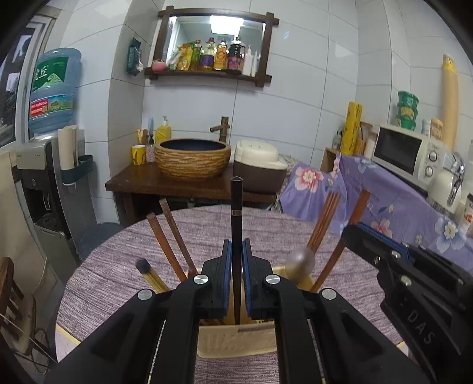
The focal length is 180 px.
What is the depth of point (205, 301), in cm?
7.0
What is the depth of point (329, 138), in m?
1.16
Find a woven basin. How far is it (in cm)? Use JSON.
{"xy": [188, 159], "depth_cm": 71.0}
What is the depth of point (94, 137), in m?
0.63
